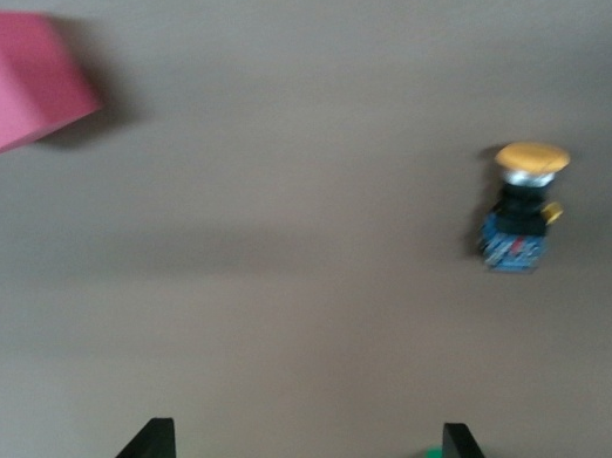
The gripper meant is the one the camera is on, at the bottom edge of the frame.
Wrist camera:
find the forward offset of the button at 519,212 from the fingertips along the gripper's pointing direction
12.5 centimeters
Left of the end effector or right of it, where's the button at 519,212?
right
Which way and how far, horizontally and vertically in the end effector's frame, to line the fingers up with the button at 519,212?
right: 12.3 centimeters, up: 9.1 centimeters
